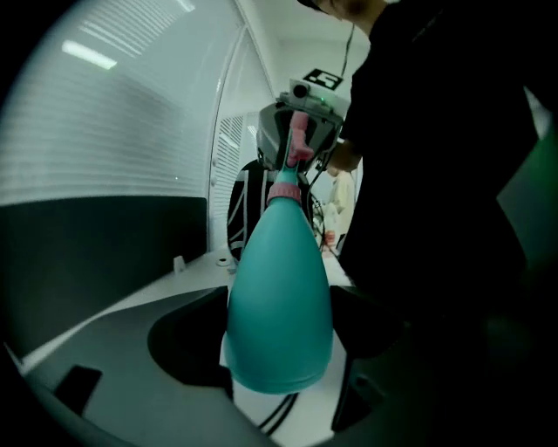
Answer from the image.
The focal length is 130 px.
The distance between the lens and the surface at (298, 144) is 9.5cm.
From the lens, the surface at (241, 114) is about 73.6cm away.
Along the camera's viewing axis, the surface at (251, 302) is 6.1cm out.
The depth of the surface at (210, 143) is 52.0cm.
